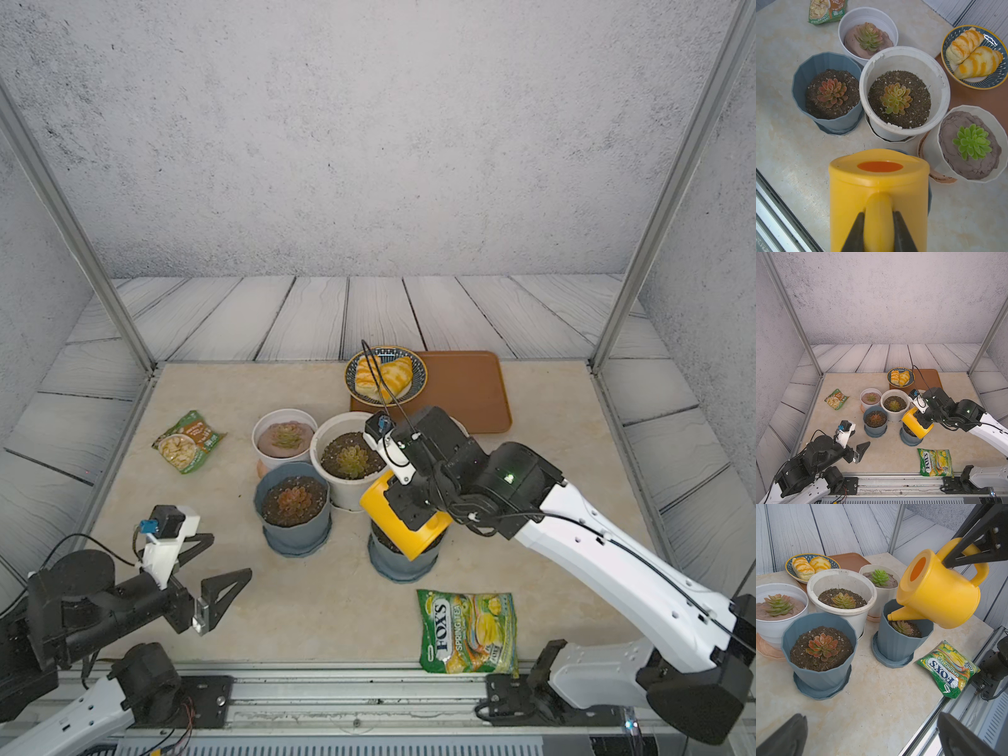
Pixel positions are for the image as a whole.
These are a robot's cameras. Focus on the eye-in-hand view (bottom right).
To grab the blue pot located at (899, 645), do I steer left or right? Right, I think.
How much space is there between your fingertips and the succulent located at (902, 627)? Something like 303 mm.
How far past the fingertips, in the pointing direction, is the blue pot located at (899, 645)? Something like 227 mm.
